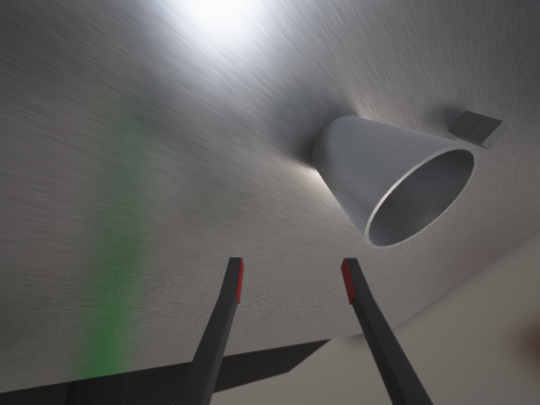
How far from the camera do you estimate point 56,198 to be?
0.141m

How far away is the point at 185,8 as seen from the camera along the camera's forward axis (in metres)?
0.109

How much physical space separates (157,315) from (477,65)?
0.432 metres

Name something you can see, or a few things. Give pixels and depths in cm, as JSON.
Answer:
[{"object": "block", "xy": [479, 129], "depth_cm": 22.6}, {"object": "cup", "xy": [380, 166], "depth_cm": 12.6}]

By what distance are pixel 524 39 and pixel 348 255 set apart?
12.11 inches

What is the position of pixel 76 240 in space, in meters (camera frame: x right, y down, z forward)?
(-0.148, 0.029, 0.164)

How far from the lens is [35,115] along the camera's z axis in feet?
0.370

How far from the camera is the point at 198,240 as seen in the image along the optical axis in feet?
0.692

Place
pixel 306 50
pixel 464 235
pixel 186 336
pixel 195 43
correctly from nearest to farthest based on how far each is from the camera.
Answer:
1. pixel 195 43
2. pixel 306 50
3. pixel 186 336
4. pixel 464 235

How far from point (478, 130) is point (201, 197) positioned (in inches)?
11.40

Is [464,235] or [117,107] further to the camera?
[464,235]

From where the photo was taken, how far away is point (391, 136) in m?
0.135

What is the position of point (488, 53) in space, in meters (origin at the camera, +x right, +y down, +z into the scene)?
(0.203, -0.138, 0.199)

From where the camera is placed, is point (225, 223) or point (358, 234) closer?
point (225, 223)

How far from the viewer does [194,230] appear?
201 mm

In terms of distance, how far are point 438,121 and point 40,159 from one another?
1.112ft

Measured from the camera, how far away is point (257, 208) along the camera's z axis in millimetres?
213

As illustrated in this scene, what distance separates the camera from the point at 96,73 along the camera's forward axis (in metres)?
0.112
